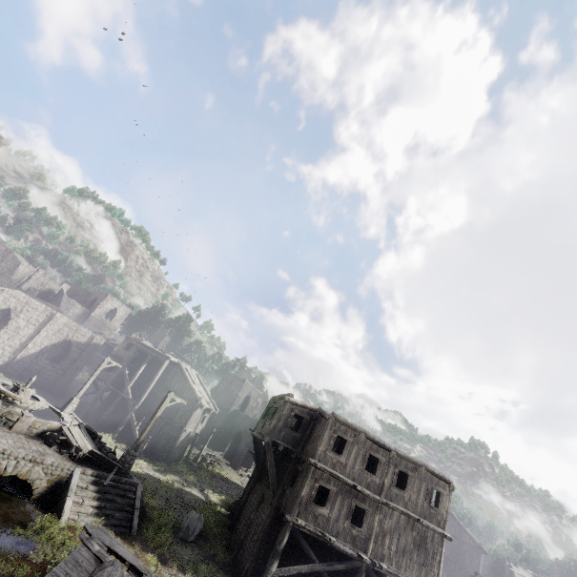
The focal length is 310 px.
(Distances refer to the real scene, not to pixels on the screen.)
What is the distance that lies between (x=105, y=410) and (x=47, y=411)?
17733 mm

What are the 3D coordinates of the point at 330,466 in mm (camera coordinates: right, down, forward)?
(2396, 10199, 17134)

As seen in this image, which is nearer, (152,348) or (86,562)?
(86,562)

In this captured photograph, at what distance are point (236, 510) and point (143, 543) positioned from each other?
10221 mm

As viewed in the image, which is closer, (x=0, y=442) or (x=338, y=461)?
(x=0, y=442)

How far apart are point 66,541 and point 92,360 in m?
45.0

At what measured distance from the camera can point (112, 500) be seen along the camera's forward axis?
1503 cm

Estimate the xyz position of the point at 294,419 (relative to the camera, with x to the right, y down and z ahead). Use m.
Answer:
(0.47, 10.46, 24.03)

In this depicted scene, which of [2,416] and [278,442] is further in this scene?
[278,442]

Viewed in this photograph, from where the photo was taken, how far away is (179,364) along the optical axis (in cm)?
3648

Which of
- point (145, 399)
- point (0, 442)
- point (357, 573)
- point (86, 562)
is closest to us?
point (86, 562)

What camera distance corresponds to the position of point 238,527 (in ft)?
66.4

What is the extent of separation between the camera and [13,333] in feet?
107

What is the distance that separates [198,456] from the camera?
3568 centimetres

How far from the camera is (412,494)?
17855 mm

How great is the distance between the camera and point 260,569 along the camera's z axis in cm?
1618

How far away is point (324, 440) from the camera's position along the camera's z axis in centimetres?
1758

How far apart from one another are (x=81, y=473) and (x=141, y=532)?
4.41m

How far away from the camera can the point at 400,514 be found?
17206 millimetres

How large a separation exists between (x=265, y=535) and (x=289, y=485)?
108 inches

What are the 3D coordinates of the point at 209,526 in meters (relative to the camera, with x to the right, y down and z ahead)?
(-5.34, 16.23, 20.51)

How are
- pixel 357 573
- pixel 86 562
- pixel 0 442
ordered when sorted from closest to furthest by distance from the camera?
1. pixel 86 562
2. pixel 0 442
3. pixel 357 573

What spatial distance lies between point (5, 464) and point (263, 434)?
1188cm
